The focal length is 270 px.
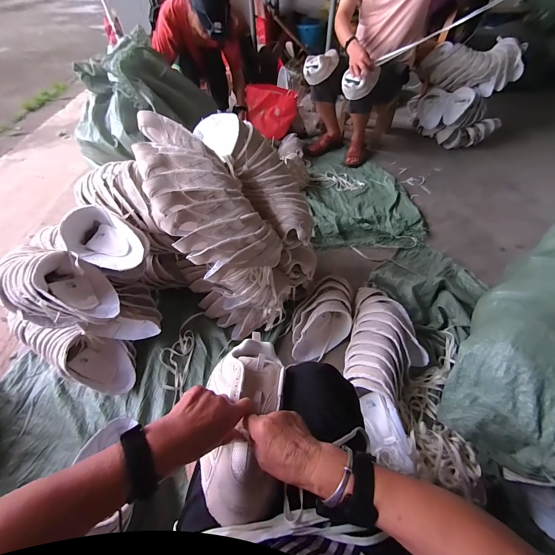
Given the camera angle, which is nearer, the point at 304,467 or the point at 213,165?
the point at 304,467

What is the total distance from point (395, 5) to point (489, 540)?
6.279ft

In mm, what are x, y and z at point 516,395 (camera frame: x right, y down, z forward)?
(512, 252, 581)

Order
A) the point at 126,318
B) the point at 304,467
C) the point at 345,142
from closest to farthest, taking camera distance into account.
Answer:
the point at 304,467, the point at 126,318, the point at 345,142

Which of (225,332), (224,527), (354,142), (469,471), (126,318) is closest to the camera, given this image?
(224,527)

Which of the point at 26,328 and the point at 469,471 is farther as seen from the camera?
the point at 26,328

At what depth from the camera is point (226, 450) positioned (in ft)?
1.329

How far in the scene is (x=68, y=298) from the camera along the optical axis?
686mm

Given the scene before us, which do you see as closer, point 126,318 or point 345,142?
point 126,318

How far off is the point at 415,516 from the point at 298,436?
0.140 meters

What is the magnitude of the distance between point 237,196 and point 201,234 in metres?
0.136

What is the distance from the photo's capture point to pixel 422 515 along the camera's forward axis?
281 mm

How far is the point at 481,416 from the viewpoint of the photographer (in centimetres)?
57.4

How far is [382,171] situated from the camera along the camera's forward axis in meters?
1.641

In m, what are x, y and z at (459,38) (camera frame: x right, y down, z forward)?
(1.143, -1.502, 1.706)

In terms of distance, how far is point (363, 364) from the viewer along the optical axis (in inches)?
30.44

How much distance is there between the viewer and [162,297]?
1.075 meters

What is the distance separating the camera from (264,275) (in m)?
0.749

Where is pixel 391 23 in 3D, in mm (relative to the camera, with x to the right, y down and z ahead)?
(569, -1269, 1356)

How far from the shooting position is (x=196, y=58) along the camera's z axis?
1.487 m

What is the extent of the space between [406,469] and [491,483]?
20.4cm

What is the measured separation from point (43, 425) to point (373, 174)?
1818 mm

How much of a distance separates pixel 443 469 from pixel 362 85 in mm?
1514
